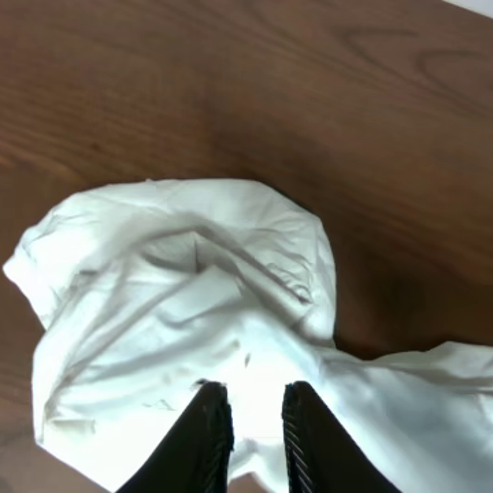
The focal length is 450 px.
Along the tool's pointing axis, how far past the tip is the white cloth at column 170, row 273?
The forward distance from the fingertips along the tool axis to the white cloth is 171 millimetres.
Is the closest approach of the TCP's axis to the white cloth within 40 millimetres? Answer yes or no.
No.
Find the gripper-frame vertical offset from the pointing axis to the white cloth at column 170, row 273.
The up/down offset of the white cloth at column 170, row 273 from the tool axis, in the gripper's own frame, is 64 millimetres down.
